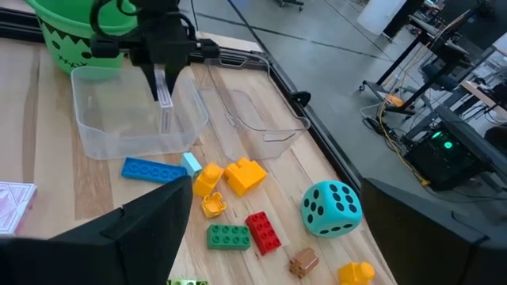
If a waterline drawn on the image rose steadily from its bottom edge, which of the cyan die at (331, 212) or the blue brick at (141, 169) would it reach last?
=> The blue brick.
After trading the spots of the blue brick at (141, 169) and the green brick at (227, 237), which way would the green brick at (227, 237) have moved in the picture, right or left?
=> Left.
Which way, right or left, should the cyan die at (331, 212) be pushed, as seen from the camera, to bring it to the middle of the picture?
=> Left.
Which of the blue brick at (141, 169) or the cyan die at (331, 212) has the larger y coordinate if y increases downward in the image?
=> The cyan die.
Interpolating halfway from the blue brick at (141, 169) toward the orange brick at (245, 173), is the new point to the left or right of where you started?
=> Right.
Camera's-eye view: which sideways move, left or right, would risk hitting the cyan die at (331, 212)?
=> Right.
